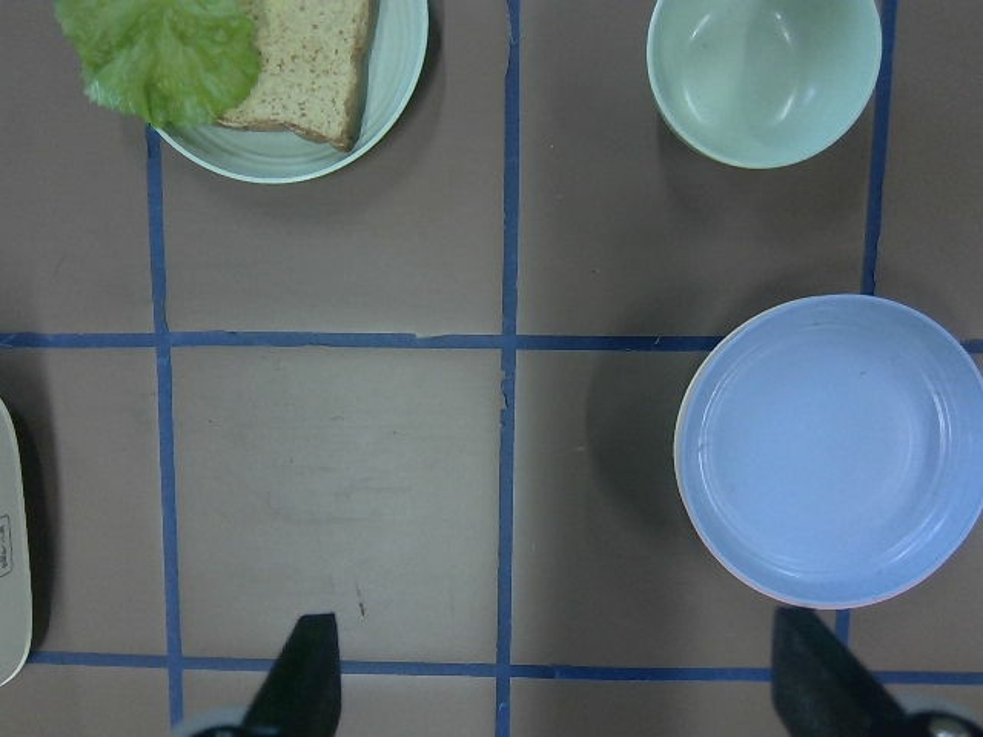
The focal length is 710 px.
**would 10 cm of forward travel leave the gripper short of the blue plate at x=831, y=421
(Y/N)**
Y

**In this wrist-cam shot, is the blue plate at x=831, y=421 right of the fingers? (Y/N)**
Y

